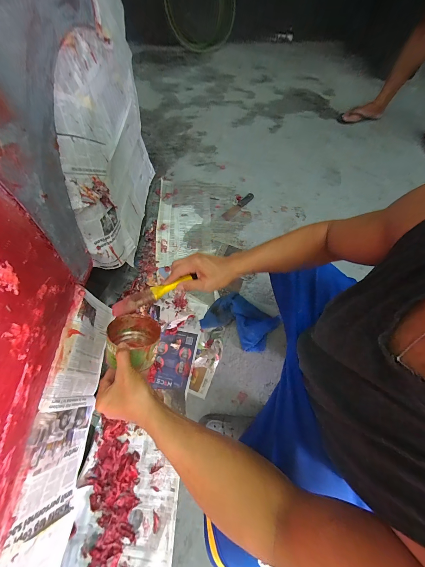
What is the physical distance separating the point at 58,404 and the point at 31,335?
0.202 meters

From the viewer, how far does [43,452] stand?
477 mm

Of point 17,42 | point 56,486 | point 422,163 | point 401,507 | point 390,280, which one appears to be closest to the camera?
point 401,507

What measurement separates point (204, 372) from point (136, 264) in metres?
0.534

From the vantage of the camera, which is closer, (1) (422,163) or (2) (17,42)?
(2) (17,42)

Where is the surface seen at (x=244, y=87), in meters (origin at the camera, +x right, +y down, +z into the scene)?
(0.238, -1.478, 1.683)

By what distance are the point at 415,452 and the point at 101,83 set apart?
0.963 meters

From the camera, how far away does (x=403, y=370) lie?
19.0cm

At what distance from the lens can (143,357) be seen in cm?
41.7

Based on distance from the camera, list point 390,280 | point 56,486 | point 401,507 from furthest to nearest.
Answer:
point 56,486 → point 390,280 → point 401,507

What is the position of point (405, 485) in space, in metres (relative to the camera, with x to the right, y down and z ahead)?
(0.142, 0.149, 0.164)

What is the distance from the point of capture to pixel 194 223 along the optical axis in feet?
3.532

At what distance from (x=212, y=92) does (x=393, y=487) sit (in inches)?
83.33

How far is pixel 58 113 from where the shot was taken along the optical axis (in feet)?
1.660

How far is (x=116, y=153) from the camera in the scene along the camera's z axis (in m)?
0.758

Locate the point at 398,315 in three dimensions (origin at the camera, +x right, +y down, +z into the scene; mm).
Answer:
(174, 30, 209)

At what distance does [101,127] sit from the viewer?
0.641m

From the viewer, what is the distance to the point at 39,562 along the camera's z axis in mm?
478

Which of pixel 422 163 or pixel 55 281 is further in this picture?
pixel 422 163

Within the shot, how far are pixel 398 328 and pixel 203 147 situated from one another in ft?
4.908

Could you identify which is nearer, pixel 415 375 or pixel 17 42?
pixel 415 375

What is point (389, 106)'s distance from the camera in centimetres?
156.2

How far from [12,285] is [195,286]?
0.319 meters
